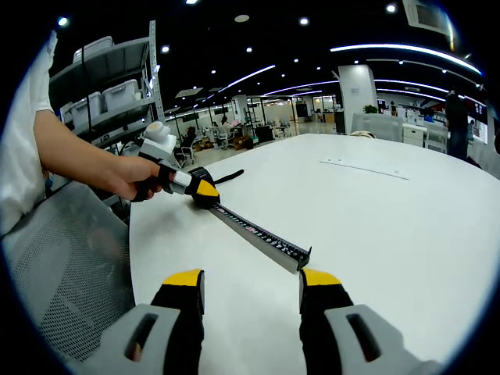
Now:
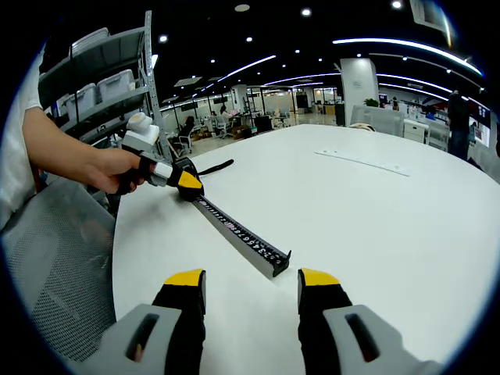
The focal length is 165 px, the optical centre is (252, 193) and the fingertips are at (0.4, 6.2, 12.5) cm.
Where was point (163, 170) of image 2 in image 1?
[183, 179]
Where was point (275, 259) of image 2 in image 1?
[298, 256]
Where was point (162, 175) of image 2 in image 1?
[181, 183]
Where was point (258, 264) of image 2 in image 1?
[282, 262]
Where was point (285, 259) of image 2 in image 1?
[306, 255]
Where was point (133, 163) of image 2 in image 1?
[153, 171]
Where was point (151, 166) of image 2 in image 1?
[171, 174]
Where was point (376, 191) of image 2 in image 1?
[379, 195]
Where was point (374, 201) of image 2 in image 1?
[378, 204]
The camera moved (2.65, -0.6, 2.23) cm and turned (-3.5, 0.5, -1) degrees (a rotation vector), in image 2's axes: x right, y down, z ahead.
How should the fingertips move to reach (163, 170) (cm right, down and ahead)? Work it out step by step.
Same point in image 1: (183, 179)
Lens distortion: too large to triangulate
Estimated depth ≈ 26.1 cm
Right of the camera ≈ -15.7 cm
Down from the camera ≈ -4.0 cm
From the fingertips = (right, down, depth) − fingertips = (-15.7, -4.0, 26.1) − (0.4, 6.2, 12.5) = (-16.1, -10.2, 13.6) cm
If I closed now, would that point be between the fingertips? no
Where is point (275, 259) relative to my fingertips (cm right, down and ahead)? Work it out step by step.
Same point in image 1: (298, 256)
Lens distortion: too large to triangulate
Estimated depth ≈ 15.7 cm
Right of the camera ≈ 2.3 cm
Down from the camera ≈ 6.8 cm
From the fingertips = (right, down, depth) − fingertips = (2.3, 6.8, 15.7) − (0.4, 6.2, 12.5) = (1.9, 0.6, 3.2) cm
If I closed now, would that point be between the fingertips? no
